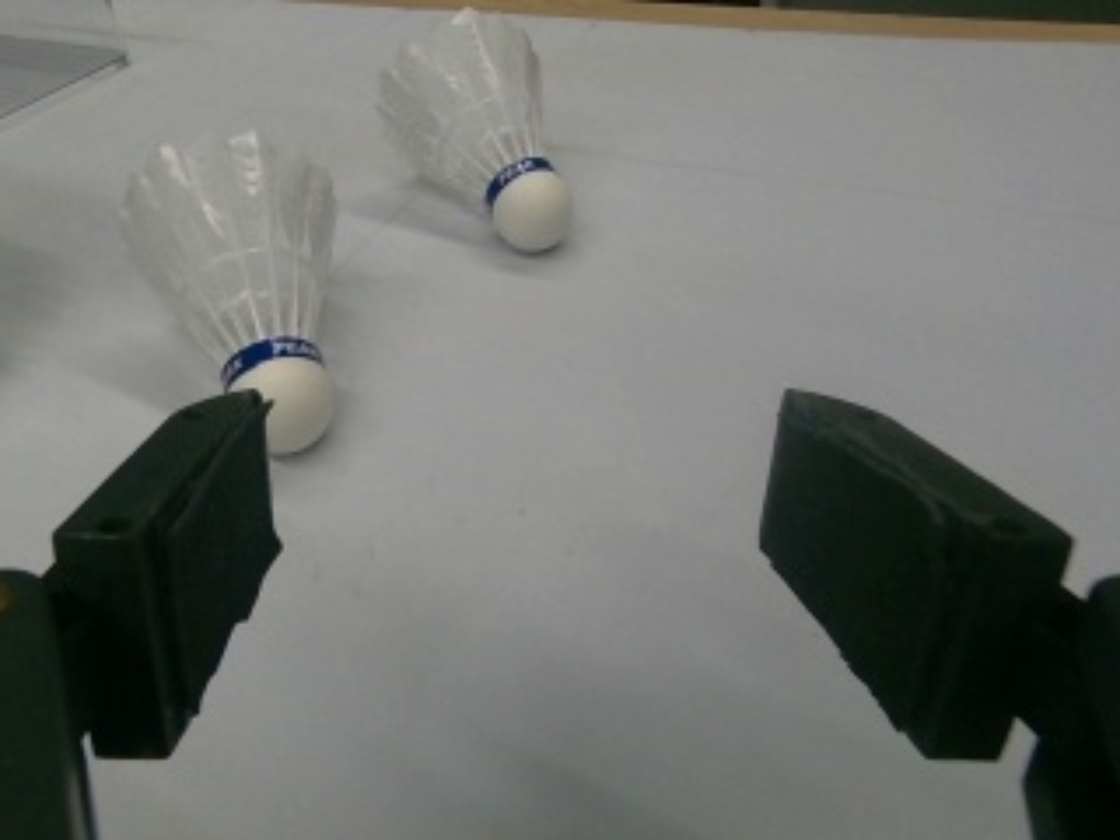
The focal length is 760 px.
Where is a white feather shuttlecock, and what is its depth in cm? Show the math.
Position in the image: (460, 78)
Endpoints: (420, 172), (539, 112)
Span in the image = sqrt((539 - 420)^2 + (172 - 112)^2) = 133 px
Physical span: about 4.6 cm
Distance = focal length * physical span / span in the image = 760 * 4.6 / 133 = 26.3 cm
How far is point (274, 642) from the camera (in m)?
0.156
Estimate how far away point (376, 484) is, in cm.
18.4
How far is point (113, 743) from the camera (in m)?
0.068
